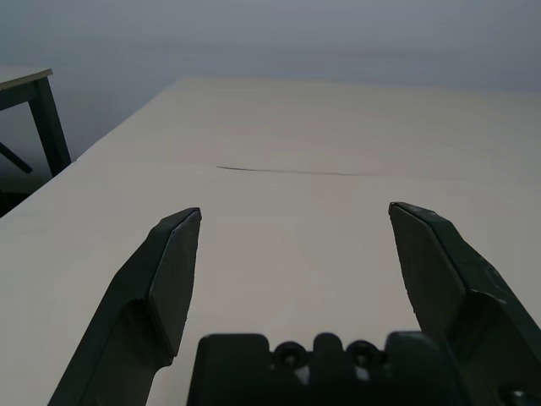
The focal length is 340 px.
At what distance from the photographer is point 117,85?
100.3 cm

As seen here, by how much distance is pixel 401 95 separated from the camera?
2.540 ft

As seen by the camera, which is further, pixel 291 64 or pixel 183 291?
pixel 291 64

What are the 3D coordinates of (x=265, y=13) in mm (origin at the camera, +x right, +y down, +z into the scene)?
(-13, -474, 822)

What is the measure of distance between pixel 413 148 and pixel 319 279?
0.326 meters

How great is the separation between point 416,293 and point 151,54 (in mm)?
1012

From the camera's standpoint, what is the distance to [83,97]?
1.054 meters

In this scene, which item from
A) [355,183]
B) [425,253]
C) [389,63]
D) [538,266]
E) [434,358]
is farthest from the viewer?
[389,63]

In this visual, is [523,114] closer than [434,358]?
No

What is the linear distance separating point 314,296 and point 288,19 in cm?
78.5

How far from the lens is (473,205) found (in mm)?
358

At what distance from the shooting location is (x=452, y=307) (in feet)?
0.261

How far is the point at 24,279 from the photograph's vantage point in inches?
9.50

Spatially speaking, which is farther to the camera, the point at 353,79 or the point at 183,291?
the point at 353,79

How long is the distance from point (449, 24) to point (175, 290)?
93.8cm

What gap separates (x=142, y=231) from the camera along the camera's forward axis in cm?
29.6

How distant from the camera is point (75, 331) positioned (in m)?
0.205

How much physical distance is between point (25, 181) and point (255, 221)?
1433 mm

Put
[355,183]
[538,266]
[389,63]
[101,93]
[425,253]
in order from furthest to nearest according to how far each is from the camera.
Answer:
[101,93]
[389,63]
[355,183]
[538,266]
[425,253]

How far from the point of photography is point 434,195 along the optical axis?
1.222ft

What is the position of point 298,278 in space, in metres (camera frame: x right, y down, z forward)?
(0.022, 0.056, 0.254)

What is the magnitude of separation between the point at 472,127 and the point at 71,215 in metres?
0.627

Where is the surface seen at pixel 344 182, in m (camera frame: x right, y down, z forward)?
(0.087, -0.027, 0.393)
